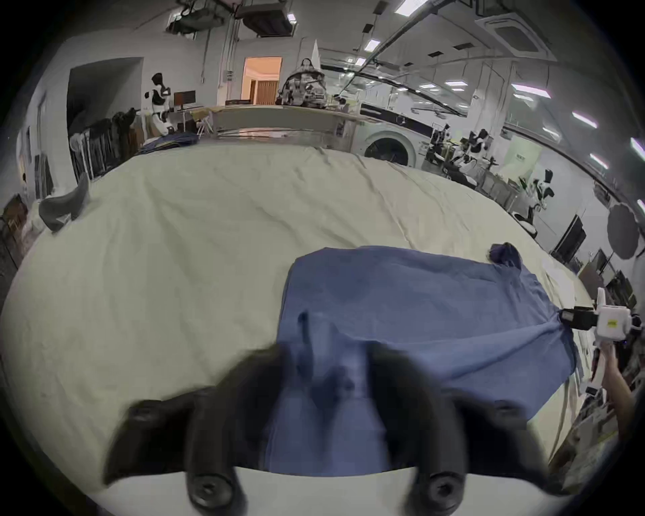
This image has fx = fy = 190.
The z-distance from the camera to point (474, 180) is 3144 millimeters.
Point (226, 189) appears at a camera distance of 320 millimeters.
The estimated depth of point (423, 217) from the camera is 394 millimeters.
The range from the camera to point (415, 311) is 203 millimeters.
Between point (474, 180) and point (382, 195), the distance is 4498 millimeters.
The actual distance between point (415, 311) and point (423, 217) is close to 275 millimeters.
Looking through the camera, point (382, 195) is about 429 millimeters away.
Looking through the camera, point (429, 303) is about 214 millimeters away.
